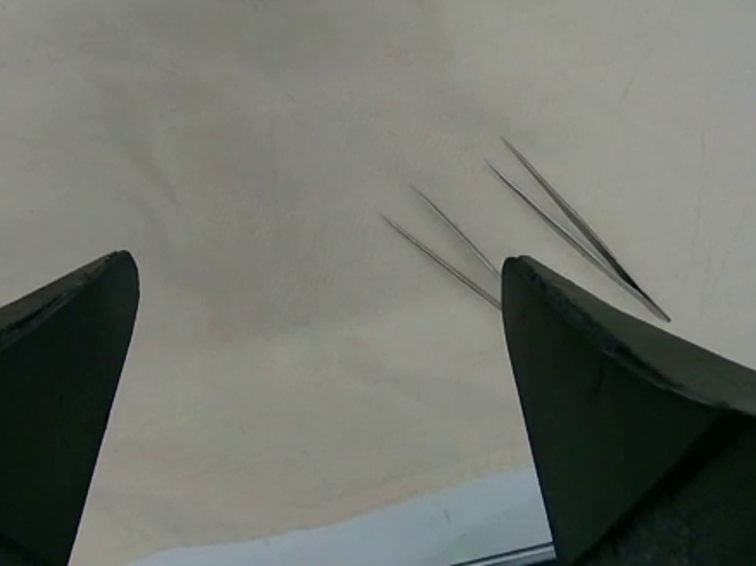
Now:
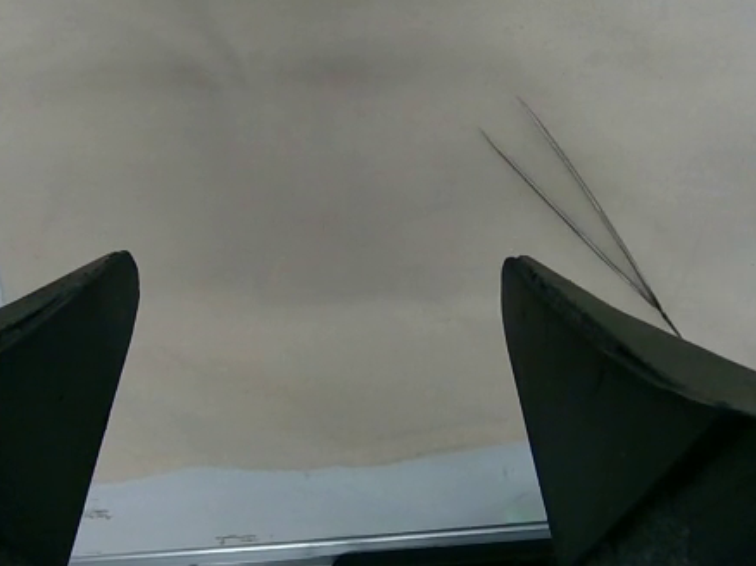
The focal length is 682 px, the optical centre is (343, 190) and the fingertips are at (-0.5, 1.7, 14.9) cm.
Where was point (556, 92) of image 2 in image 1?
[441, 178]
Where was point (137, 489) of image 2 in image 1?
out of view
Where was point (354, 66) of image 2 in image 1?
[270, 177]
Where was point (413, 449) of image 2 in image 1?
[362, 504]
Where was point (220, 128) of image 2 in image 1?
[159, 243]
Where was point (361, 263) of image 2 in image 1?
[297, 341]
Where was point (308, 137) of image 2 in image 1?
[236, 240]
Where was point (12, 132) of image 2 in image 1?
out of view
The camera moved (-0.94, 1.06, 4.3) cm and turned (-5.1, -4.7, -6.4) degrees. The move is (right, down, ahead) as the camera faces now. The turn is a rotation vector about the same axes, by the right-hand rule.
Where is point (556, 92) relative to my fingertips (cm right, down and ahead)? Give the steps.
In image 1: (441, 178)
Lens distortion: small
Without the rotation = (441, 178) rotated by (5.1, 4.7, 6.4) degrees = (504, 131)
Shift in x = 504 - 556 = -52 px
Pixels from centre = 504 - 343 = 161 px
Depth = (focal length × move right - pixels from centre × move ahead) / shift = (682 × (-0.94) - 161 × 4.3) / (-52) = (-641.08 - 692.3) / (-52) = -1333.38 / (-52) = 25.6 cm
Right of the camera = (x - centre x) × depth / focal length = (556 - 343) × 25.6 / 682 = 8.0 cm
Down from the camera = (y - centre y) × depth / focal length = (92 - 190) × 25.6 / 682 = -3.7 cm
From the fingertips = (right, down, depth) - fingertips = (8.0, -3.7, 25.6) - (-0.5, 1.7, 14.9) = (8.5, -5.4, 10.7) cm
Is that point where the fingertips would close? no
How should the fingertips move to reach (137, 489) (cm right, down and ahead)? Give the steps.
In image 1: out of view, so can't triangulate
Depth by eye ≈ 31.6 cm
Right of the camera ≈ -9.7 cm
Down from the camera ≈ 14.0 cm
From the fingertips = (right, down, depth) - fingertips = (-9.7, 14.0, 31.6) - (-0.5, 1.7, 14.9) = (-9.2, 12.3, 16.7) cm
Is that point where the fingertips would close? no
